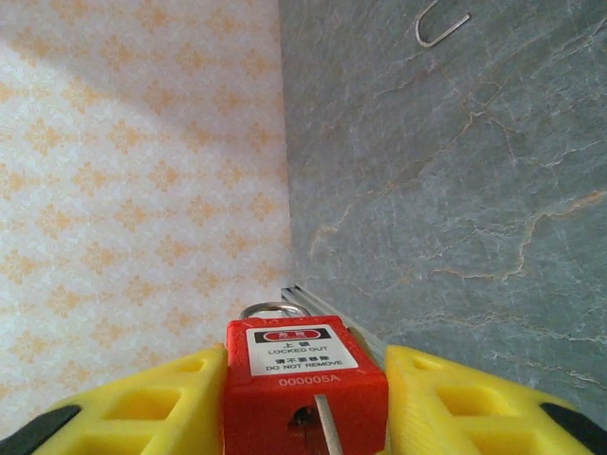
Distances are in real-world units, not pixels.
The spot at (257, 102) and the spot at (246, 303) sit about forty-one centimetres from each other.
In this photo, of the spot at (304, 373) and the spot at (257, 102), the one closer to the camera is the spot at (304, 373).
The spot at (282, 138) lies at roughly seventy-seven centimetres from the camera.
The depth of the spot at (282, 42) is sixty-six centimetres.
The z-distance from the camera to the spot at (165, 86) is sixty-seven centimetres.
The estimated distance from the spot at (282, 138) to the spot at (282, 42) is eighteen centimetres.
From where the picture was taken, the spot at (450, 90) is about thirty-one centimetres away.
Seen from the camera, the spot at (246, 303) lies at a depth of seventy-seven centimetres.
